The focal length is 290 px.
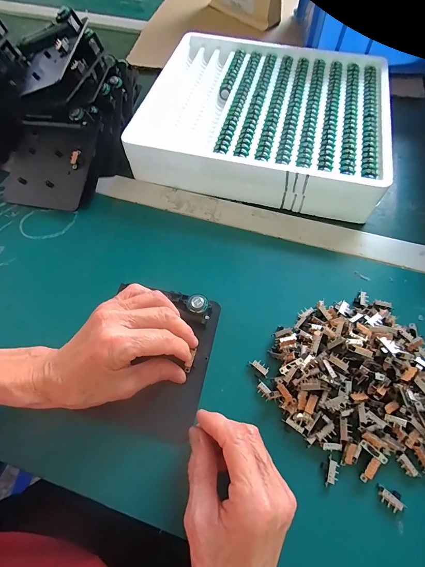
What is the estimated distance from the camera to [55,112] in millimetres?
364

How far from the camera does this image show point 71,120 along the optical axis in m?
0.363

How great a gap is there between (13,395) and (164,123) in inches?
13.34

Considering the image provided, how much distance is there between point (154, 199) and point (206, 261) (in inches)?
4.39

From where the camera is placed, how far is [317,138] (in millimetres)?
367

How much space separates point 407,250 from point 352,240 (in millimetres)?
62

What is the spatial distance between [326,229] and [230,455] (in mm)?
275

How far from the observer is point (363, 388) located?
24.9 centimetres

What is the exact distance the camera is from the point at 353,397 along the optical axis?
0.787 feet

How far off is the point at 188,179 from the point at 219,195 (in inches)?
1.74

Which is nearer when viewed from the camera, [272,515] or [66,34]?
[272,515]

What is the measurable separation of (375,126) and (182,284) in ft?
1.056

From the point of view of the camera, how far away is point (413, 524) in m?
0.219

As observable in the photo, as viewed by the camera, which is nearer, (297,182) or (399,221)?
(297,182)

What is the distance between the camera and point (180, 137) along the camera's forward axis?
14.20 inches

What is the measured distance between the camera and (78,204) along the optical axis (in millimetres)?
367

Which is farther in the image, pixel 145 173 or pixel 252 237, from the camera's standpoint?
pixel 145 173

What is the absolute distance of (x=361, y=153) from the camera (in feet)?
1.157

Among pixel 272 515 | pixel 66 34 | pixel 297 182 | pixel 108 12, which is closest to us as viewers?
pixel 272 515

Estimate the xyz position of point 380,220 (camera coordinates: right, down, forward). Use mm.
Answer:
(217, -82, 374)

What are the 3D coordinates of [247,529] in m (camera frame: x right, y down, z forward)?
(0.020, 0.142, 0.167)

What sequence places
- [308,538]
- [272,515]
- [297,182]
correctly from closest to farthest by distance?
[272,515], [308,538], [297,182]

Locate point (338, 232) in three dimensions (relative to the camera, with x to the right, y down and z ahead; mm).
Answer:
(153, -63, 354)
